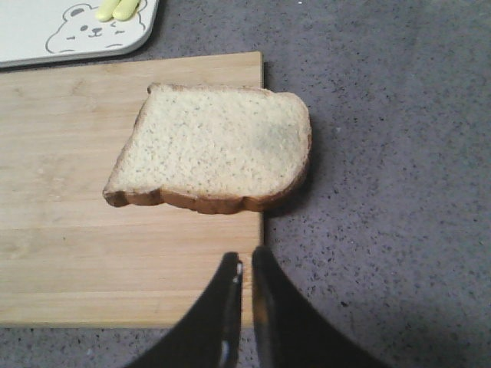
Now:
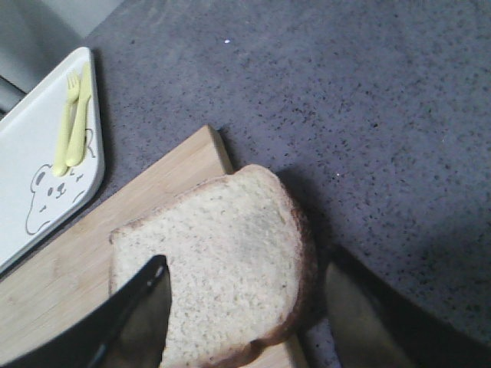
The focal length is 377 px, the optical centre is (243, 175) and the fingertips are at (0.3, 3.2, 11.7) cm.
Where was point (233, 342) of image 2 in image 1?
[230, 192]
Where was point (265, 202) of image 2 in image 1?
[291, 121]
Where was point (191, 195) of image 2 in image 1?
[234, 90]
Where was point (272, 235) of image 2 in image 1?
[287, 143]
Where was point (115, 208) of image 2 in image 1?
[152, 71]
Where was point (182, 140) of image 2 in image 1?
[232, 52]
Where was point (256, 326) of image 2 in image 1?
[251, 190]
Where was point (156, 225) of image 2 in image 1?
[195, 97]
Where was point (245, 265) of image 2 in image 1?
[259, 152]
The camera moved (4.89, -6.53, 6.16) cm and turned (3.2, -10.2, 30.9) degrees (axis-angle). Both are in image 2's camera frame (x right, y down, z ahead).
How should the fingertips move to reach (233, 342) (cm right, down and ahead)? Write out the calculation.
Match in image 1: (230, 192)
Lens distortion: small
Without the rotation = (230, 192) rotated by (-3.2, 10.2, -30.9) degrees = (311, 199)
Disparity in y = 199 - 342 = -143 px
Pixels from centre = 199 - 175 = 24 px
Depth = (focal length × move down - pixels from centre × move ahead) / disparity = (377 × (-6.53) - 24 × 6.16) / (-143) = (-2461.81 - 147.84) / (-143) = -2609.65 / (-143) = 18.2 cm
Right of the camera = (x - centre x) × depth / focal length = (233 - 243) × 18.2 / 377 = -0.5 cm
Down from the camera = (y - centre y) × depth / focal length = (342 - 175) × 18.2 / 377 = 8.1 cm
From the fingertips = (right, down, depth) - fingertips = (-0.5, 8.1, 18.2) - (0.3, 3.2, 11.7) = (-0.8, 4.9, 6.5) cm
Between the fingers? no
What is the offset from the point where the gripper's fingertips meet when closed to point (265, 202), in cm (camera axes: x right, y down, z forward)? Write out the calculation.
Match in image 1: (291, 121)
Lens distortion: small
Without the rotation = (291, 121) rotated by (-3.2, 10.2, -30.9) degrees = (327, 105)
Disparity in y = 105 - 202 = -97 px
Pixels from centre = 105 - 175 = -70 px
Depth = (focal length × move down - pixels from centre × move ahead) / disparity = (377 × (-6.53) - (-70) × 6.16) / (-97) = (-2461.81 - (-431.2)) / (-97) = -2030.61 / (-97) = 20.9 cm
Right of the camera = (x - centre x) × depth / focal length = (265 - 243) × 20.9 / 377 = 1.2 cm
Down from the camera = (y - centre y) × depth / focal length = (202 - 175) × 20.9 / 377 = 1.5 cm
From the fingertips = (right, down, depth) - fingertips = (1.2, 1.5, 20.9) - (0.3, 3.2, 11.7) = (0.9, -1.7, 9.2) cm
Between the fingers? no
